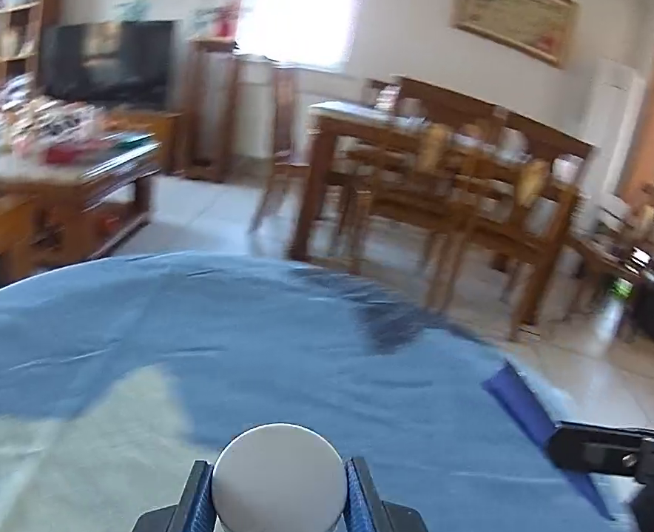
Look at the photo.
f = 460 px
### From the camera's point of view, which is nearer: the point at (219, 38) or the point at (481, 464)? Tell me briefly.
The nearer one is the point at (481, 464).

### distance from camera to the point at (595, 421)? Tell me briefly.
Approximately 5.8 feet.

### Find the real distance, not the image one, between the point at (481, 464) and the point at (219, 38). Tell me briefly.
They're about 11.7 feet apart.

